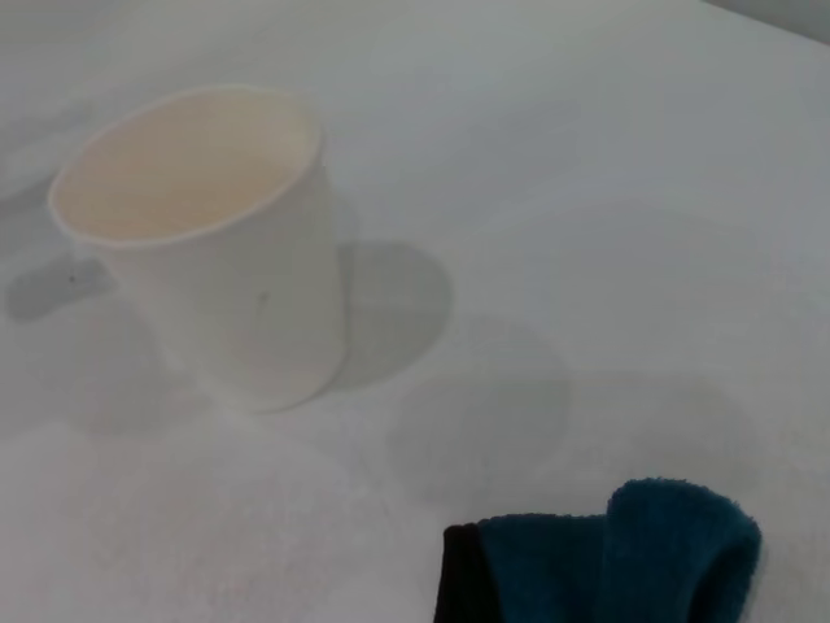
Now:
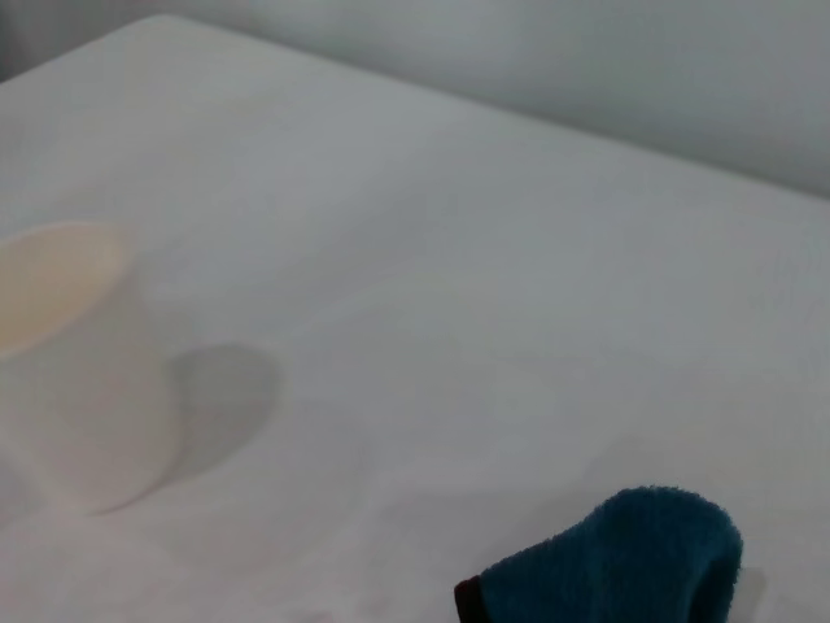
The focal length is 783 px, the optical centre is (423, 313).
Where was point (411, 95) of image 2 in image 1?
out of view
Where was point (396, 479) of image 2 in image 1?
[592, 364]
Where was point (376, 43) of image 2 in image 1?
out of view
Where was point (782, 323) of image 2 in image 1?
out of view
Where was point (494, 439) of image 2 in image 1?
[709, 333]
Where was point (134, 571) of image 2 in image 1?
[302, 427]
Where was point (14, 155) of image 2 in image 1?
out of view
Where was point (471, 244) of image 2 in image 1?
[678, 104]
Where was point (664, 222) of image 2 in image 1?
out of view
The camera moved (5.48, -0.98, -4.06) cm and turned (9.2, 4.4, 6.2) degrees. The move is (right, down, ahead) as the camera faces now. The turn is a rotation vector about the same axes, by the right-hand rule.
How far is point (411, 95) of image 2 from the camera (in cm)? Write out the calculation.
Same point in image 1: out of view, so can't triangulate
Estimated depth ≈ 52.5 cm
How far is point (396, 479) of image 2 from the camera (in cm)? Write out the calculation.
Same point in image 1: (592, 364)
Lens distortion: small
Corrected for the turn = (592, 364) rotated by (-9.2, -4.4, -6.2) degrees = (544, 475)
Disparity in x = 544 - 396 = 148 px
Pixels from centre = 544 - 423 = 121 px
Depth = (focal length * move right - pixels from centre * move ahead) / disparity = (783 * 5.48 - 121 * (-4.06)) / 148 = (4290.84 - (-491.26)) / 148 = 4782.1 / 148 = 32.3 cm
